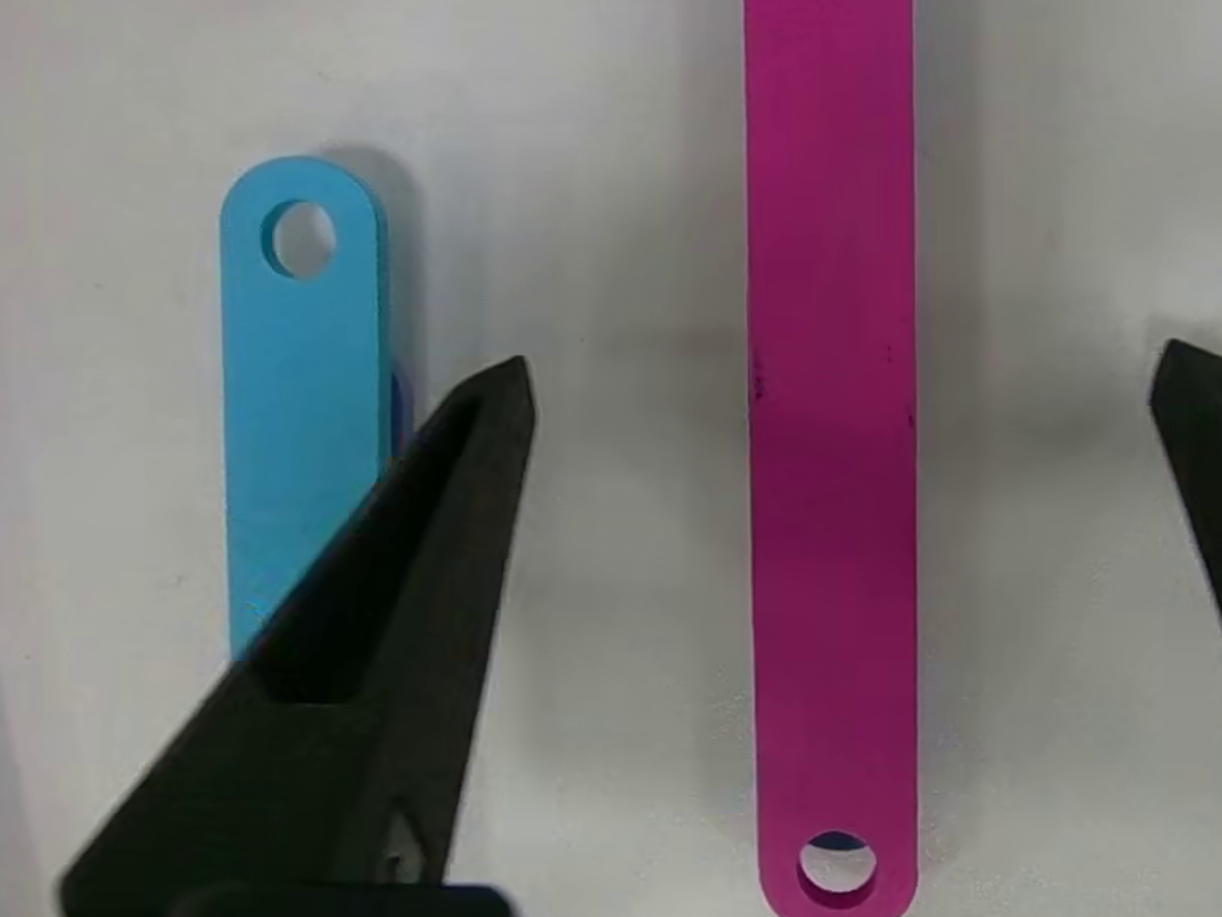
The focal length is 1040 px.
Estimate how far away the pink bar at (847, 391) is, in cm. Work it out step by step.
True size ≈ 2.0 cm
Edge pixels: (748, 393), (916, 391)
Size in the image = √((916 − 748)² + (393 − 391)²) = 168 px
Depth = focal length × true size ÷ size in the image = 1040 × 2.0 ÷ 168 = 12.4 cm
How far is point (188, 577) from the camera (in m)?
0.141
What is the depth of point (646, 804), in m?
0.137
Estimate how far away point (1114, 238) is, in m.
0.129
